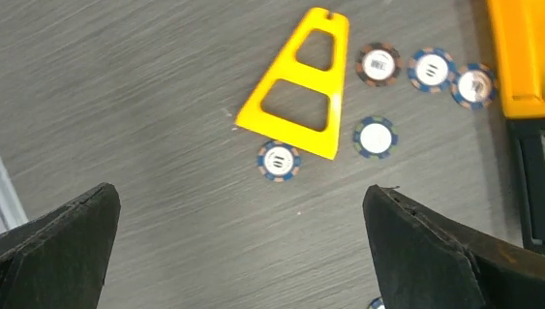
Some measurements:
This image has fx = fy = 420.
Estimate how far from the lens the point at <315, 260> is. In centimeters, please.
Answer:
42 cm
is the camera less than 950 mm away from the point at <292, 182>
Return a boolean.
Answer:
True
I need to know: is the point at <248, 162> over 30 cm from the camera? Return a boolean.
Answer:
True
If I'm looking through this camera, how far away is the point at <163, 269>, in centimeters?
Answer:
43 cm
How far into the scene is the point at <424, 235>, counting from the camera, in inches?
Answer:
4 in
